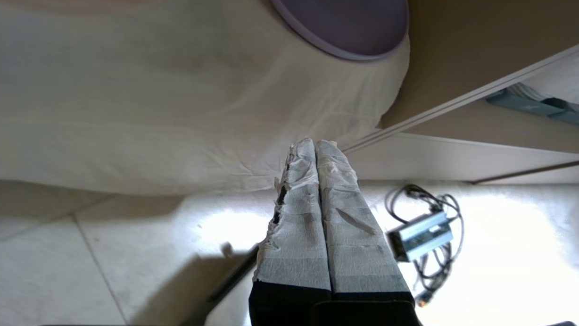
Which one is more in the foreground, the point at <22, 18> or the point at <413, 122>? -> the point at <22, 18>
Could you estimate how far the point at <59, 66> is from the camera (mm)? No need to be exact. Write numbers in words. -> two hundred thirty-three millimetres
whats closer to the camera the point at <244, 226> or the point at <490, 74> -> the point at <490, 74>
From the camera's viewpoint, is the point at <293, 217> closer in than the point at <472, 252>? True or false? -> true
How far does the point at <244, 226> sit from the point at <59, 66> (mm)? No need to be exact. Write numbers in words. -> five hundred fifty-eight millimetres
